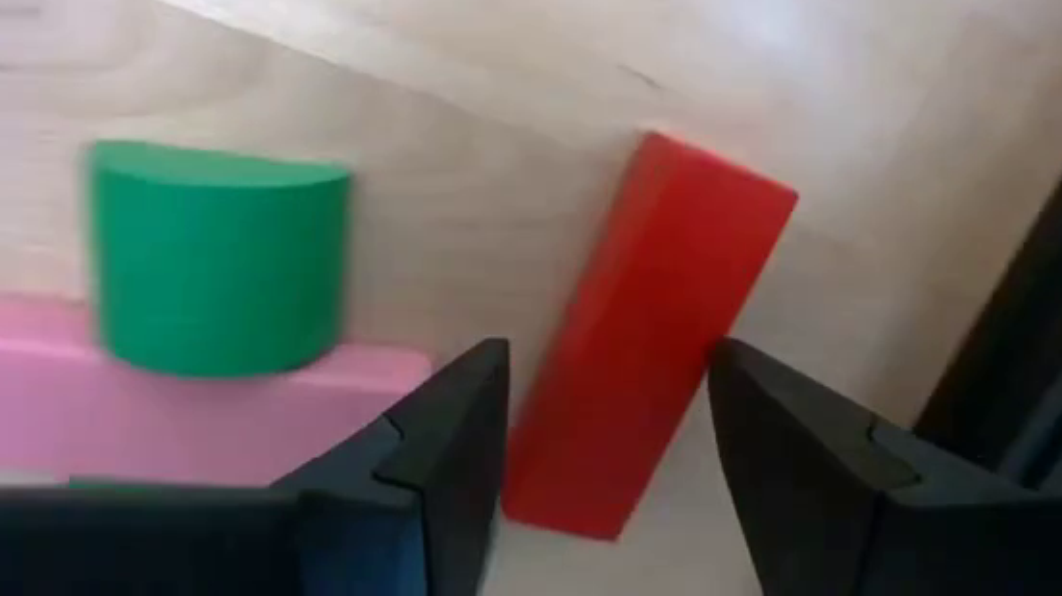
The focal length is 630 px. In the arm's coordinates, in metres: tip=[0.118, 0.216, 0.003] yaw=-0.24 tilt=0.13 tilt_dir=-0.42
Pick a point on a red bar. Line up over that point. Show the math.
Red bar: pixel (647, 327)
Where the gripper would land: (608, 348)
Error right in the picture: about 0.006 m
Error up in the picture: about 0.004 m
Picture right, in the arm's axes = (cos(yaw), sin(yaw)) = (cos(-0.24), sin(-0.24)) = (0.971, -0.238)
Picture up, in the arm's axes = (-sin(yaw), cos(yaw)) = (0.238, 0.971)
Move = error right * picture right + error up * picture up = 0.006 * (0.971, -0.238) + 0.004 * (0.238, 0.971) = (0.007, 0.002) m
Target = tip + move = (0.118, 0.216) + (0.007, 0.002) = (0.125, 0.218) m
Distance to move = sqrt(0.007^2 + 0.002^2) = 0.007 m
Lined up before the move (within 0.02 m)? 0.007 < 0.02, so yes
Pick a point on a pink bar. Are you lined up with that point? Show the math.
Pink bar: pixel (143, 408)
Where the gripper would land: (608, 348)
Error right in the picture: about -0.081 m
Error up in the picture: about -0.006 m
Picture right, in the arm's axes = (cos(yaw), sin(yaw)) = (cos(-0.24), sin(-0.24)) = (0.971, -0.238)
Picture up, in the arm's axes = (-sin(yaw), cos(yaw)) = (0.238, 0.971)
Move = error right * picture right + error up * picture up = -0.081 * (0.971, -0.238) + (-0.006) * (0.238, 0.971) = (-0.080, 0.013) m
Target = tip + move = (0.118, 0.216) + (-0.080, 0.013) = (0.038, 0.229) m
Distance to move = sqrt((-0.080)^2 + 0.013^2) = 0.081 m
Lined up (within 0.02 m)? 0.081 >= 0.02, so no
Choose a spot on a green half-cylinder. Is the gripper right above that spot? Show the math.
Green half-cylinder: pixel (220, 258)
Where the gripper would land: (608, 348)
Error right in the picture: about -0.063 m
Error up in the picture: about 0.022 m
Picture right, in the arm's axes = (cos(yaw), sin(yaw)) = (cos(-0.24), sin(-0.24)) = (0.971, -0.238)
Picture up, in the arm's axes = (-sin(yaw), cos(yaw)) = (0.238, 0.971)
Move = error right * picture right + error up * picture up = -0.063 * (0.971, -0.238) + 0.022 * (0.238, 0.971) = (-0.056, 0.036) m
Target = tip + move = (0.118, 0.216) + (-0.056, 0.036) = (0.062, 0.252) m
Distance to move = sqrt((-0.056)^2 + 0.036^2) = 0.067 m
Lined up (within 0.02 m)? 0.067 >= 0.02, so no
